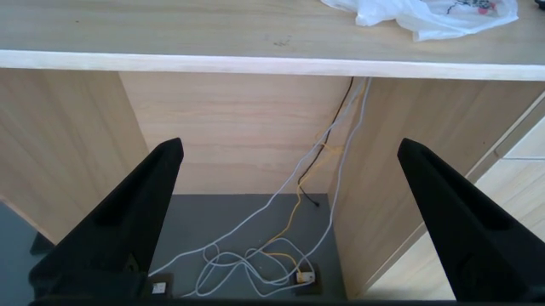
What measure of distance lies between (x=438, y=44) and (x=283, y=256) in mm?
977

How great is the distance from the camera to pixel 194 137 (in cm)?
102.6

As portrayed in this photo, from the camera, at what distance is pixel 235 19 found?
33.5 centimetres

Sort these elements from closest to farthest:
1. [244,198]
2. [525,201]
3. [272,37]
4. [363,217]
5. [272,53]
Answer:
[272,53] → [272,37] → [525,201] → [363,217] → [244,198]

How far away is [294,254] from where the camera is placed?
113.4 centimetres

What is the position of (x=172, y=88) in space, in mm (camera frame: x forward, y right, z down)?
(874, -308, -211)

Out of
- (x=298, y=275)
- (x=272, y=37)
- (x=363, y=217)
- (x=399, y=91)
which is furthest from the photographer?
(x=298, y=275)

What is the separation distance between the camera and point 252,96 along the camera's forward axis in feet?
2.969

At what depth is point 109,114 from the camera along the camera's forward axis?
78.3cm

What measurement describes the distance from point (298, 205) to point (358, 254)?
1.263 feet

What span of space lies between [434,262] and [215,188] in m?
0.864

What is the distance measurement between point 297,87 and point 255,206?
1.930 ft

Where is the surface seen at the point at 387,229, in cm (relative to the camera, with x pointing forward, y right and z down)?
(75.4, 29.8, 18.9)

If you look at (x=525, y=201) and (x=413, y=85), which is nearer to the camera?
(x=525, y=201)

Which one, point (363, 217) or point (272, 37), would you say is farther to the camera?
point (363, 217)

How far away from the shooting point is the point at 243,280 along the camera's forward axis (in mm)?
1067

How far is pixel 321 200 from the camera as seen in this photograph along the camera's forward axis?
50.64 inches

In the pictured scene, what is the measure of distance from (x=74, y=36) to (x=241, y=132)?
74.9 cm

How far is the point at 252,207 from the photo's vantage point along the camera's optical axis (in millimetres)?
1251

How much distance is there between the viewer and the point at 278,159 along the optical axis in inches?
44.39

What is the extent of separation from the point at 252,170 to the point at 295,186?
21.5 cm

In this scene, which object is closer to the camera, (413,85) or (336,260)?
(413,85)

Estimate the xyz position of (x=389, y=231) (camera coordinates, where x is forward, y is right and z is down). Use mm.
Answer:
(738, 298, 190)
